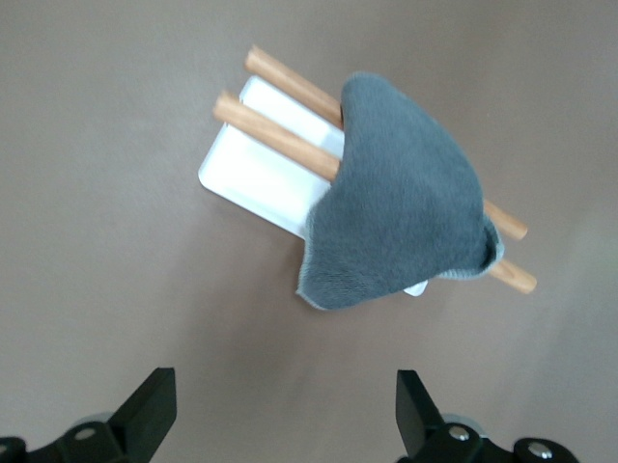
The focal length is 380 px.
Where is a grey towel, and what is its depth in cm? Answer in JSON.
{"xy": [400, 221], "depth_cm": 22.7}
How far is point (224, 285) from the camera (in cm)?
32.6
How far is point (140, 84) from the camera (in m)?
0.301
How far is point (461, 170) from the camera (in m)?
0.222
